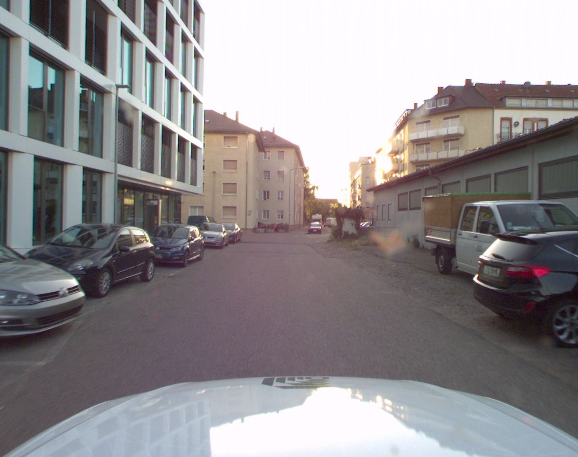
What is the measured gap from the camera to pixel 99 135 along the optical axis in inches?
698

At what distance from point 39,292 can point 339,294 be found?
5539mm

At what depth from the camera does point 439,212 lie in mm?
11185

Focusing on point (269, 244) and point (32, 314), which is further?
point (269, 244)

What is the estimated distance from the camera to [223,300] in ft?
27.1

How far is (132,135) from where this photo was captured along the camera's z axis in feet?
66.5

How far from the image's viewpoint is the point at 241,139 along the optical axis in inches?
1929

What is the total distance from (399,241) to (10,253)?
833 inches

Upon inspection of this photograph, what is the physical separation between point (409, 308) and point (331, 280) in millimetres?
3838

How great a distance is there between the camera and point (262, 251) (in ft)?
74.0

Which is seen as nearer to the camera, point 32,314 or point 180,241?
point 32,314

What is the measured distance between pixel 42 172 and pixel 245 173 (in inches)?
1402

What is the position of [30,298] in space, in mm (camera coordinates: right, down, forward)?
(-3295, 875, 5261)

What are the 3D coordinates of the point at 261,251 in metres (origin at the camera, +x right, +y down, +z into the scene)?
(-1.51, 1.22, 22.38)

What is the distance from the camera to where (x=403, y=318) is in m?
6.50

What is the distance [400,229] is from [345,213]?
7.06 metres

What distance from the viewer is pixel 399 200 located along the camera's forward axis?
82.4ft

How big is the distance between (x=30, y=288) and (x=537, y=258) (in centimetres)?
645

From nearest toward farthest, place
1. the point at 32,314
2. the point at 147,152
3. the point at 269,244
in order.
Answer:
the point at 32,314 < the point at 147,152 < the point at 269,244

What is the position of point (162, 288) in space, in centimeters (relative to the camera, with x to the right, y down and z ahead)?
(-304, 141, 990)

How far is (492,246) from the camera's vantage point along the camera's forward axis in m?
6.04

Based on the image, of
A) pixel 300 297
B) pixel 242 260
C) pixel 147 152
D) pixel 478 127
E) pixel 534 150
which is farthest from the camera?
pixel 478 127
